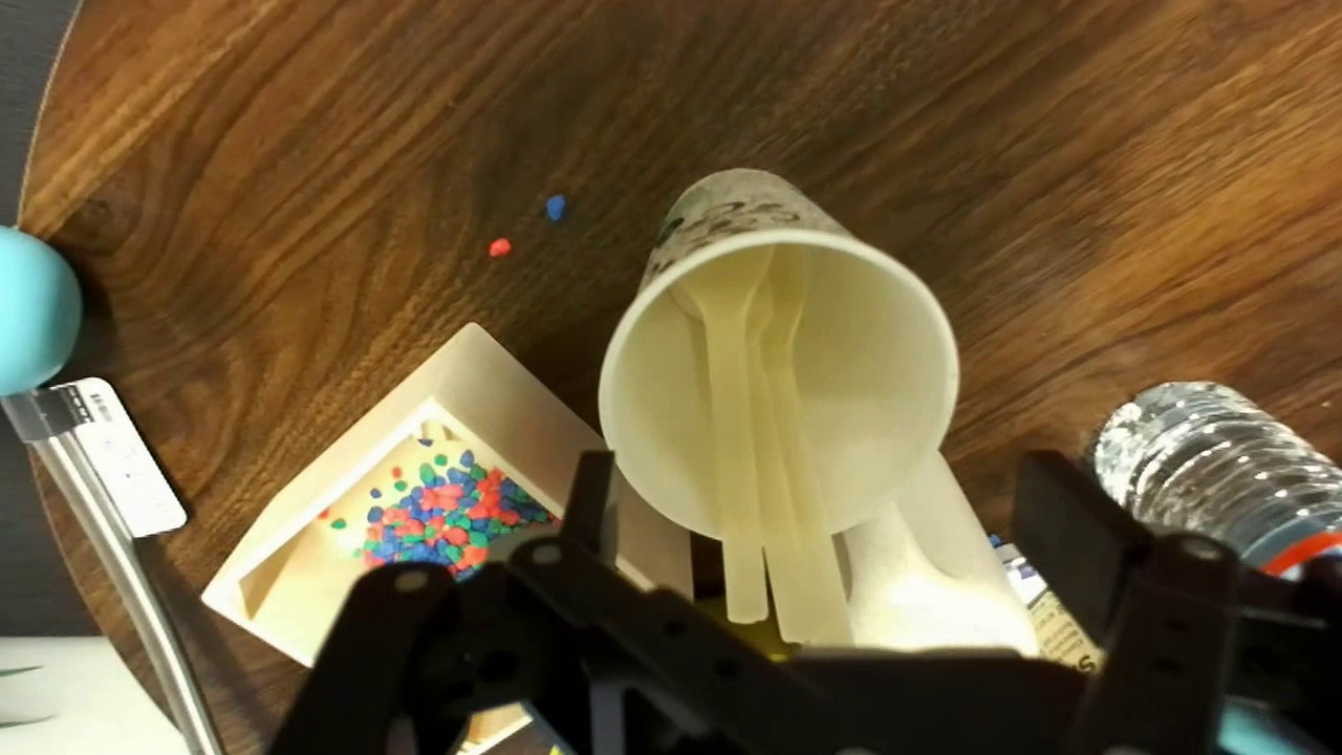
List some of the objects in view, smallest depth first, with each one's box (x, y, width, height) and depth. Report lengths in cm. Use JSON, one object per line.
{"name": "white plastic spoon", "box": [762, 249, 90, 397], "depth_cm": 19.6}
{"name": "white plastic spoon", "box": [749, 280, 66, 363], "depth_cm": 19.8}
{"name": "white paper cup", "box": [599, 169, 359, 369], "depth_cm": 21.5}
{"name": "white plastic spoon", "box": [673, 250, 100, 373], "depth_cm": 24.2}
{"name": "turquoise ball", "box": [0, 226, 83, 169], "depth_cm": 26.4}
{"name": "clear plastic bottle", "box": [1091, 382, 251, 196], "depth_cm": 28.3}
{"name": "wooden tray", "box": [202, 324, 490, 423], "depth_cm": 31.7}
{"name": "metal rod", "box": [28, 433, 196, 322], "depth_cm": 31.9}
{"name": "white tag", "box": [53, 378, 134, 160], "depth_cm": 31.9}

